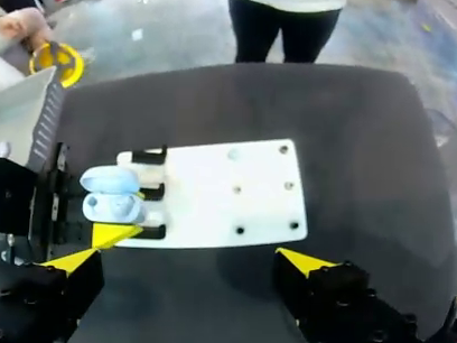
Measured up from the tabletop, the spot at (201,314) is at 0.000 m.
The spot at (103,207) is 0.186 m above the tabletop.
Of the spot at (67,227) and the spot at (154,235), the spot at (154,235) is lower.
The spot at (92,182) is 0.197 m above the tabletop.
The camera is 0.348 m above the tabletop.
